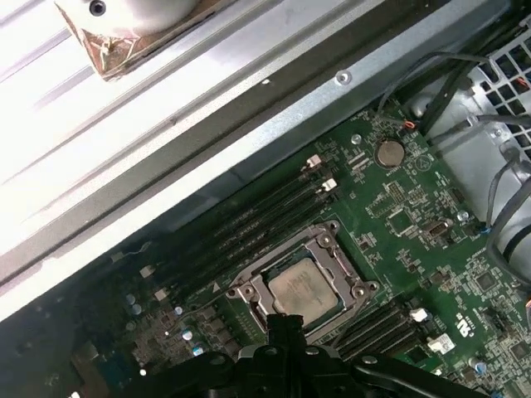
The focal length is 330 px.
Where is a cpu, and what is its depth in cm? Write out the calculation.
Position in the image: (303, 288)
Edges: (285, 270), (317, 317)
Size in pixels = √((317 − 285)² + (317 − 270)²) = 57 px
Real size ≈ 4.3 cm
Depth = focal length × real size ÷ size in pixels = 330 × 4.3 ÷ 57 = 24.9 cm
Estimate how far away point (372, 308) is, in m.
0.252
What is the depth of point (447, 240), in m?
0.244
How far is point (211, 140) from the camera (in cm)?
10.7
